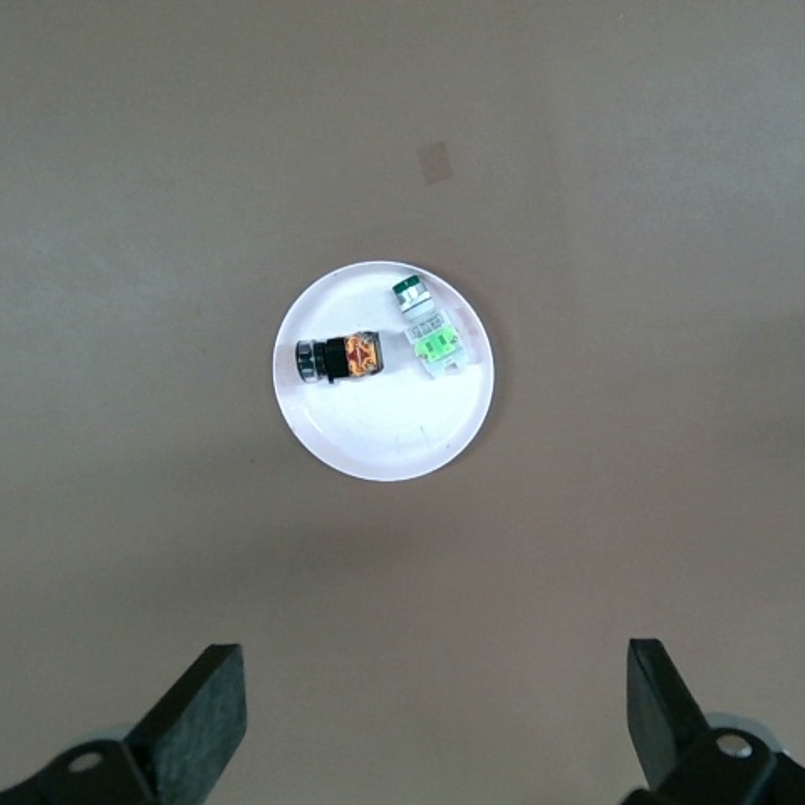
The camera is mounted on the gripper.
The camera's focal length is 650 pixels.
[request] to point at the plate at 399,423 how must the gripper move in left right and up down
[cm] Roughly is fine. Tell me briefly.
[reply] 6cm to the left and 2cm up, roughly.
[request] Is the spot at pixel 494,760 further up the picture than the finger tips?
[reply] No.
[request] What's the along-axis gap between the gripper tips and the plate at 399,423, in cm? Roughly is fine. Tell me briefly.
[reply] It's 40cm.
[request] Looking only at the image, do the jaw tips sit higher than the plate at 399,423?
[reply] No.
